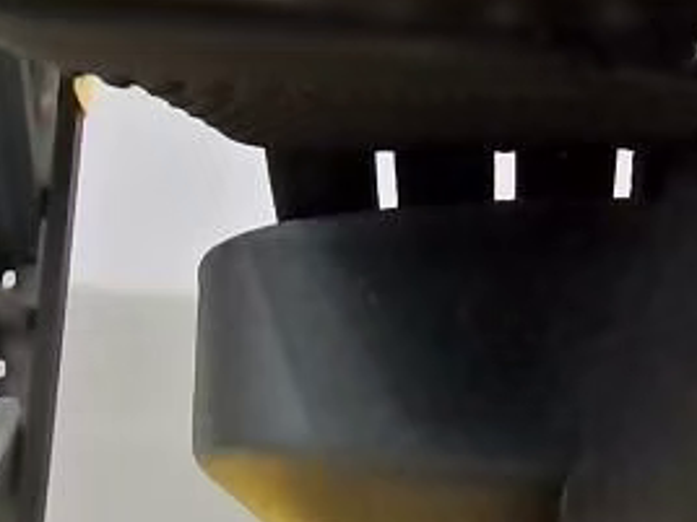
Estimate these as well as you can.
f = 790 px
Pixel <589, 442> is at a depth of 74 millimeters.
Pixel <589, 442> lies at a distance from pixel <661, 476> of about 11 millimeters.
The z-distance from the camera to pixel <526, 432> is 78 millimeters.
